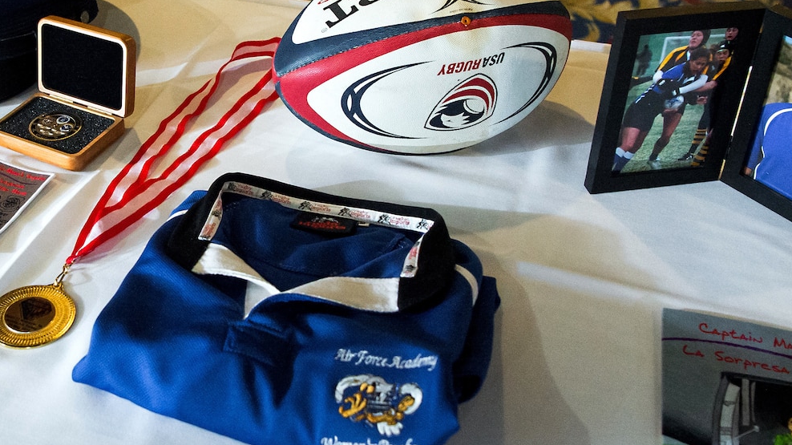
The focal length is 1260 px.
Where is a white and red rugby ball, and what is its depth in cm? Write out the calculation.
Location: (421, 54)
Edge pixels: (276, 74), (568, 32)
Size in pixels = √((568 - 276)² + (74 - 32)²) = 295 px
Real size ≈ 26.7 cm
Depth = focal length × real size / size in pixels = 1260 × 26.7 / 295 = 114.0 cm
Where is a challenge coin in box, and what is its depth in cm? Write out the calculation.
Location: (73, 95)
Edge pixels: (39, 159), (108, 30)
Size in pixels = √((108 - 39)² + (159 - 30)²) = 146 px
Real size ≈ 14.0 cm
Depth = focal length × real size / size in pixels = 1260 × 14.0 / 146 = 120.8 cm
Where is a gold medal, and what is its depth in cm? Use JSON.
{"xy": [140, 188], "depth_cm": 114.1}
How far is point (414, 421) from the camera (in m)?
0.86
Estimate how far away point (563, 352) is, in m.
0.98
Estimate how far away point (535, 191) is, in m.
1.14
